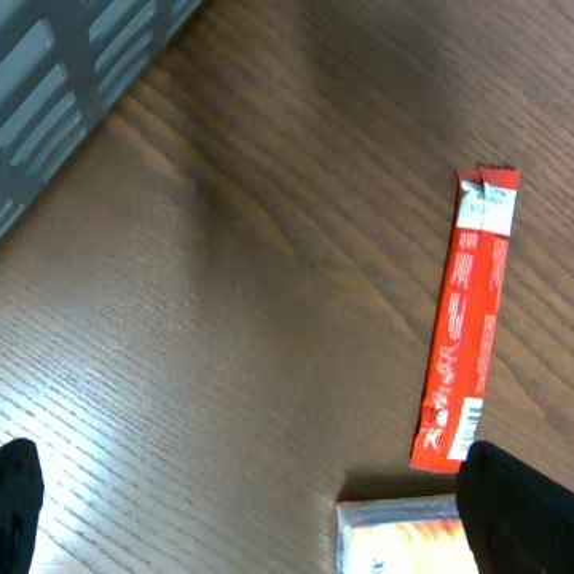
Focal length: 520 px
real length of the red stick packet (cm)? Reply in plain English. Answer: It measures roughly 15.7 centimeters.
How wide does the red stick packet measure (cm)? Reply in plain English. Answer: I'd estimate 2.9 centimeters.
